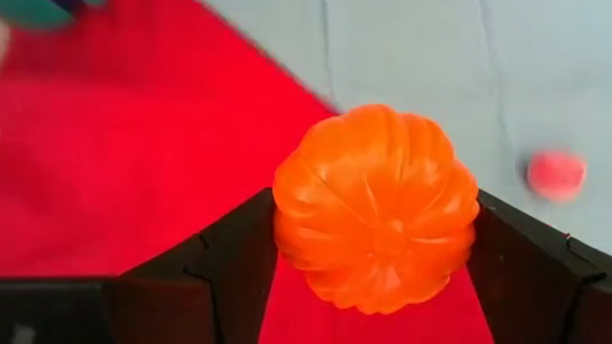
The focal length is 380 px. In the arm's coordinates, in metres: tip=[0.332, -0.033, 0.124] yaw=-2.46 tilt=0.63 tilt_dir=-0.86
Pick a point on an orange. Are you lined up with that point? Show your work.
Orange: pixel (374, 207)
Going straight down, the gripper lands at: (368, 205)
Offset right in the image ≈ 0.000 m
Offset up in the image ≈ -0.004 m
Image right, in the arm's axes = (cos(yaw), sin(yaw)) = (cos(-2.46), sin(-2.46)) = (-0.777, -0.630)
Image up, in the arm's axes = (-sin(yaw), cos(yaw)) = (0.630, -0.777)
Move = offset right × image right + offset up × image up = 0.000 × (-0.777, -0.630) + (-0.004) × (0.630, -0.777) = (-0.003, 0.003) m
Target = tip + move = (0.332, -0.033) + (-0.003, 0.003) = (0.329, -0.030) m
Length of the move = √((-0.003)² + 0.003²) = 0.004 m
Lined up (within 0.02 m)? 0.004 < 0.02, so yes
